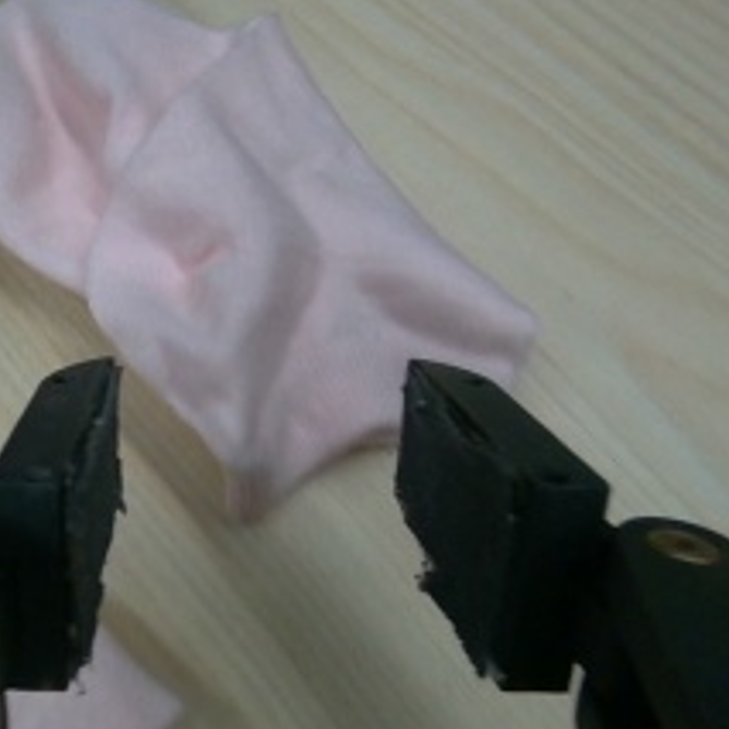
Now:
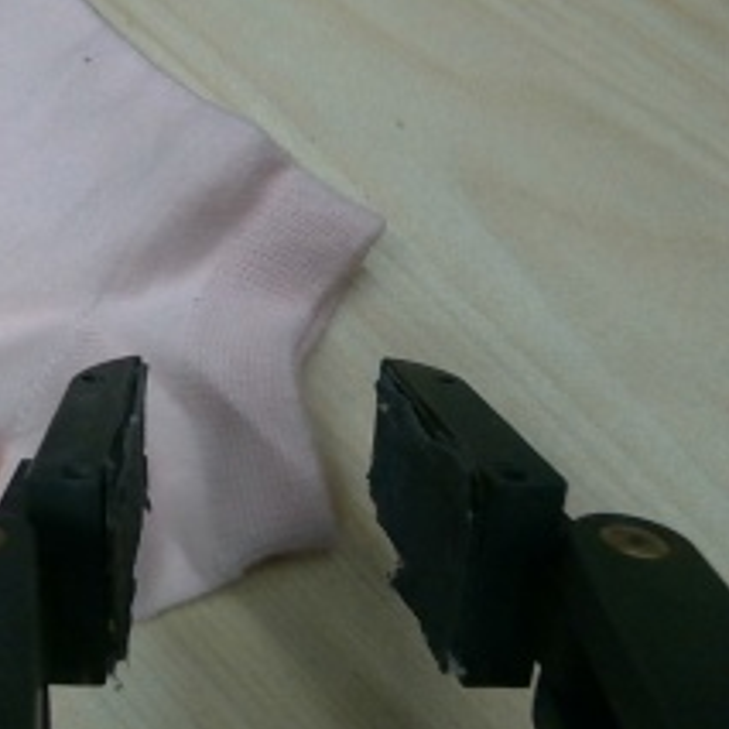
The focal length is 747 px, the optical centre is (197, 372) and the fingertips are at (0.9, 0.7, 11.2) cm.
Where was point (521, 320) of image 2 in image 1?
[672, 466]
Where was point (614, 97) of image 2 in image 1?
out of view
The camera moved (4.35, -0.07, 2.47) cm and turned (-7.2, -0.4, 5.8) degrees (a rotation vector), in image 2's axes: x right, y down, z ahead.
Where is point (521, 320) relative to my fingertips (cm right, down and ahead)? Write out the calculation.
In image 1: (672, 466)
Lens distortion: small
With the camera's turn undone = (672, 466) rotated by (7.2, 0.4, -5.8) degrees = (680, 323)
Parallax in x = 680 - 521 = 159 px
Pixels from centre = 680 - 197 = 483 px
Depth = (focal length · move right - pixels from centre · move ahead) / parallax = (747 · 4.35 - 483 · 2.47) / 159 = (3249.45 - 1193.01) / 159 = 2056.44 / 159 = 12.9 cm
Right of the camera = (x - centre x) · depth / focal length = (521 - 197) · 12.9 / 747 = 5.6 cm
Down from the camera = (y - centre y) · depth / focal length = (320 - 372) · 12.9 / 747 = -0.9 cm
From the fingertips = (right, down, depth) - fingertips = (5.6, -0.9, 12.9) - (0.9, 0.7, 11.2) = (4.7, -1.6, 1.7) cm
Between the fingers? no
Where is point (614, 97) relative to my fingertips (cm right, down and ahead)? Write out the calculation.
In image 1: out of view, so can't triangulate
Depth ≈ 13.2 cm
Right of the camera = (x - centre x) · depth / focal length = (614 - 197) · 13.2 / 747 = 7.4 cm
Down from the camera = (y - centre y) · depth / focal length = (97 - 372) · 13.2 / 747 = -4.9 cm
From the fingertips = (right, down, depth) - fingertips = (7.4, -4.9, 13.2) - (0.9, 0.7, 11.2) = (6.5, -5.6, 2.0) cm
Between the fingers? no
